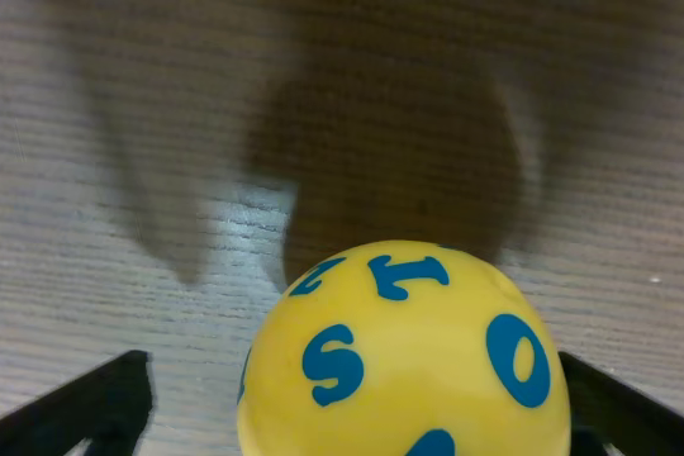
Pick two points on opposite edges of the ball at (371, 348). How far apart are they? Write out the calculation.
Real size ≈ 5.5 cm
Opposite edges: (252, 348), (555, 348)
Size in the image = 555 − 252 = 303 px
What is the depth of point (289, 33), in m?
0.081
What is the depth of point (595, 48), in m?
0.083
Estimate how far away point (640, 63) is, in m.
0.084
